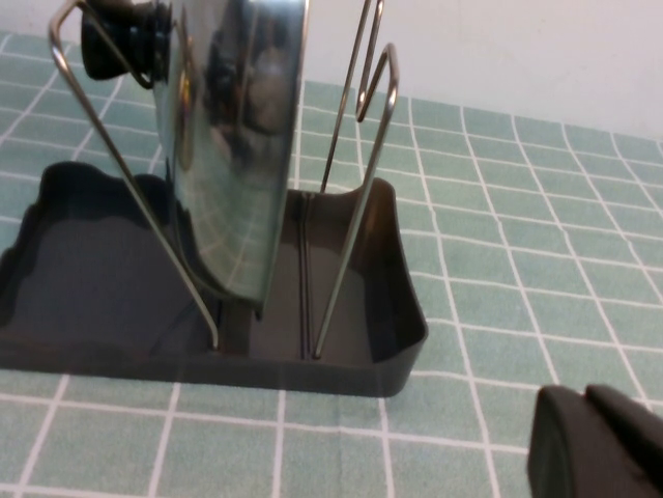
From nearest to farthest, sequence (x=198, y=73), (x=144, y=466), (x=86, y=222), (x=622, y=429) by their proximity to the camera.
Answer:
1. (x=622, y=429)
2. (x=198, y=73)
3. (x=144, y=466)
4. (x=86, y=222)

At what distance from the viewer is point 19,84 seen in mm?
473

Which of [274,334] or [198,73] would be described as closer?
[198,73]

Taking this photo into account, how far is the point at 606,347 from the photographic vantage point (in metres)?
0.398

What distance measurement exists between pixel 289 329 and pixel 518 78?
0.392 meters

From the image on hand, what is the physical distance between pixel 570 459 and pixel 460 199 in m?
0.413

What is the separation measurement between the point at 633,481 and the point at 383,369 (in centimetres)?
23.0

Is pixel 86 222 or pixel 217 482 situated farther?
pixel 86 222

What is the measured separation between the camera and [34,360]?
0.956ft

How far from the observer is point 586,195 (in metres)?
0.540

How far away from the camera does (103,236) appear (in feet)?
1.218

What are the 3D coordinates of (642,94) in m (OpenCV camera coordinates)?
(0.309, -0.166, 0.625)

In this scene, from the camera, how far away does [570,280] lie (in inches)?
17.44

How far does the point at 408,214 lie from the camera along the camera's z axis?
0.464 metres

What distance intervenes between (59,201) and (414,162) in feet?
0.906

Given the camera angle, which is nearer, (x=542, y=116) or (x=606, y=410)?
(x=606, y=410)

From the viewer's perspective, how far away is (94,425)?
0.282 metres

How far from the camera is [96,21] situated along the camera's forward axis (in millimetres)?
252

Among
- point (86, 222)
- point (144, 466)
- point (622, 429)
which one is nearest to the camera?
point (622, 429)

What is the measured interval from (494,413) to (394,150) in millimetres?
260

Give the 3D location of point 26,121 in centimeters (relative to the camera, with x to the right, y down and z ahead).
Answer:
(-21.0, -9.8, 43.9)

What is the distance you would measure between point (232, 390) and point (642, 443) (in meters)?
0.240

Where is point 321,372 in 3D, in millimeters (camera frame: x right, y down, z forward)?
(-4, 54, 310)
